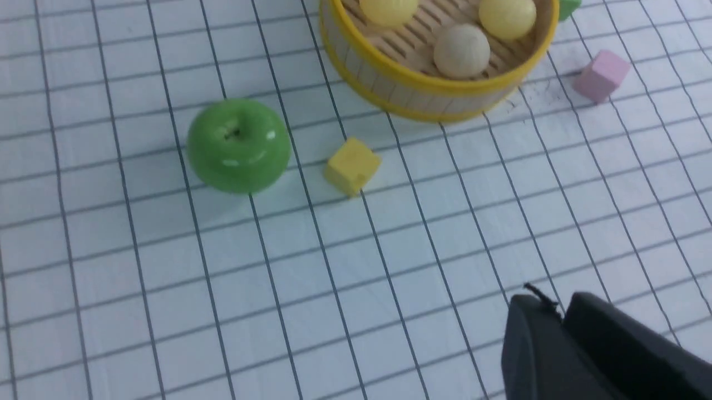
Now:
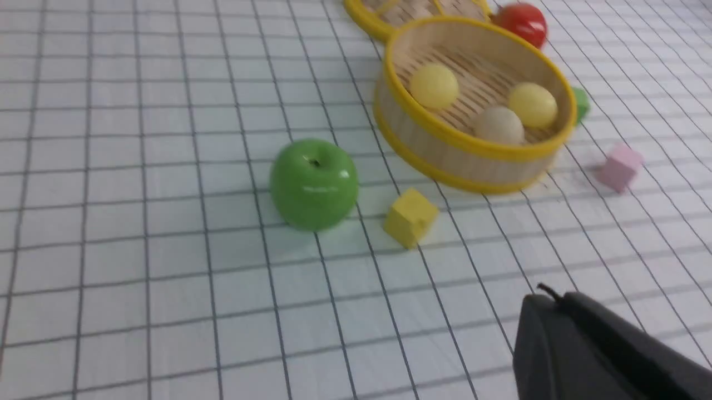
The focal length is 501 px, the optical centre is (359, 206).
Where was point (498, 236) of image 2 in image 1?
[450, 172]
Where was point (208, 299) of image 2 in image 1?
[136, 274]
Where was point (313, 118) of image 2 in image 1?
[246, 43]
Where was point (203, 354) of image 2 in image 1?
[136, 330]
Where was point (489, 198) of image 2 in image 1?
[446, 126]
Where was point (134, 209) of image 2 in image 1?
[47, 184]
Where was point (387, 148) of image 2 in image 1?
[334, 75]
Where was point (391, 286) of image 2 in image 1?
[330, 240]
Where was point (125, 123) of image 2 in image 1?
[27, 75]
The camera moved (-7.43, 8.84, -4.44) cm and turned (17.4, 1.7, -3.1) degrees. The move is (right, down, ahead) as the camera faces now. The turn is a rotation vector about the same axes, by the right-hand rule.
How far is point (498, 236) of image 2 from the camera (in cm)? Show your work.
In image 1: (450, 172)
Lens distortion: small
With the camera's turn undone = (450, 172) rotated by (-17.4, -1.7, 3.1) degrees = (434, 331)
Parallax in y = 331 - 236 = 95 px
Pixels from centre = 331 - 206 = 125 px
Depth = (focal length * move down - pixels from centre * move ahead) / parallax = (501 * 8.84 - 125 * (-4.44)) / 95 = (4428.84 - (-555)) / 95 = 4983.84 / 95 = 52.5 cm
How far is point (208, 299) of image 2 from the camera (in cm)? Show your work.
In image 1: (136, 274)
Lens distortion: small
With the camera's turn undone = (136, 274) rotated by (-17.4, -1.7, 3.1) degrees = (88, 429)
Parallax in y = 429 - 299 = 130 px
Pixels from centre = 429 - 206 = 223 px
Depth = (focal length * move down - pixels from centre * move ahead) / parallax = (501 * 8.84 - 223 * (-4.44)) / 130 = (4428.84 - (-990.12)) / 130 = 5418.96 / 130 = 41.7 cm
